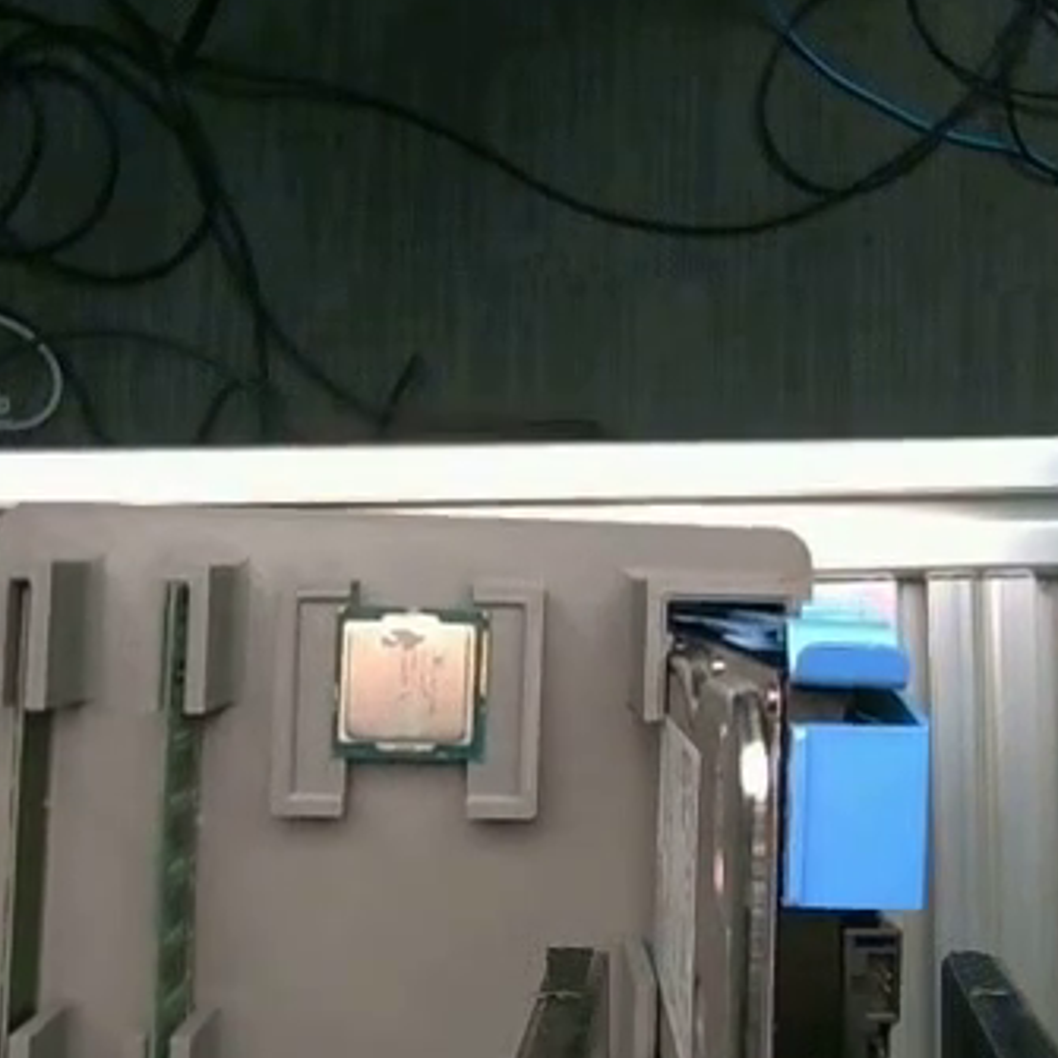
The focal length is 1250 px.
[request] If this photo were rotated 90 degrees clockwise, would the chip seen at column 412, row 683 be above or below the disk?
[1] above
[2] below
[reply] 1
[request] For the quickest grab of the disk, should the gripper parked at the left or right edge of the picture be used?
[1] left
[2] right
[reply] 2
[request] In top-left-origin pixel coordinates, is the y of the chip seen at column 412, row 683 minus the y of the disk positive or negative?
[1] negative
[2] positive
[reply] 1
